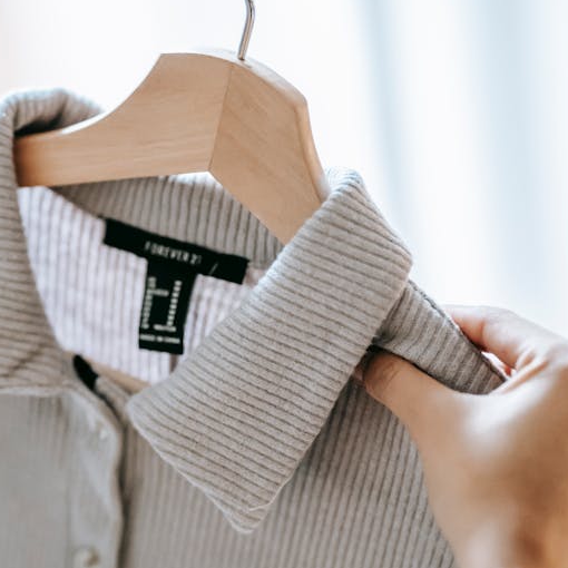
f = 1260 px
<question>Width across the black clothing tag at (170, 281), please. Give it in mm. Format: JSON</question>
<answer>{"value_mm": 47}</answer>
